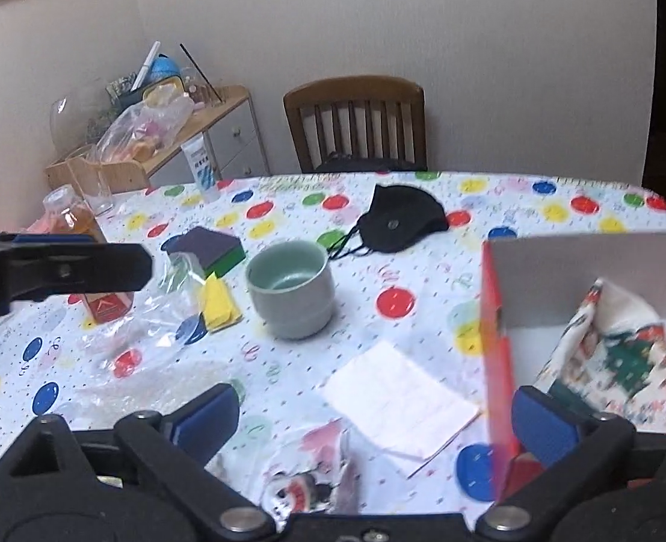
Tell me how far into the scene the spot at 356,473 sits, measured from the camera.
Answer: 32.5cm
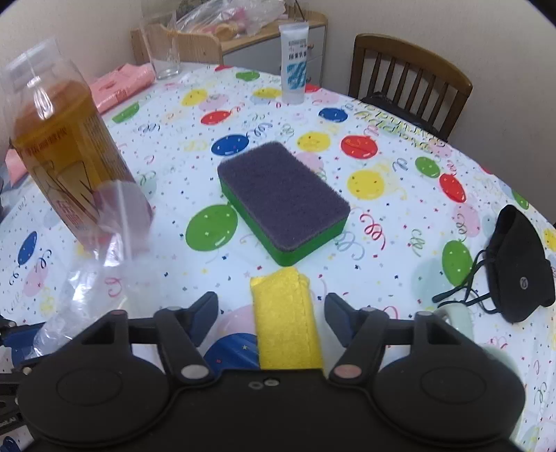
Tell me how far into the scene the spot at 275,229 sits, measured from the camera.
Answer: 18.4cm
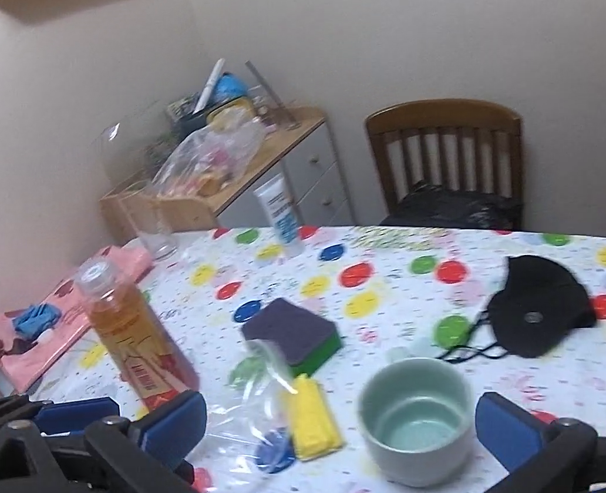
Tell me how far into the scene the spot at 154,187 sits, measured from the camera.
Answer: 90.2cm
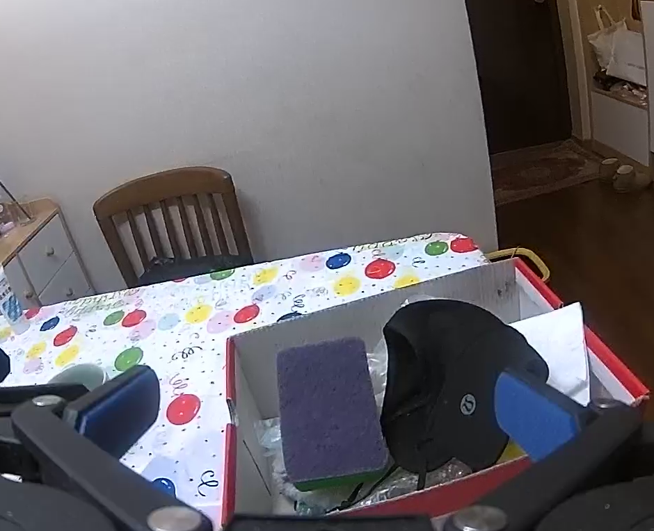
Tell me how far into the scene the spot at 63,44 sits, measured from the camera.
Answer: 121.0cm
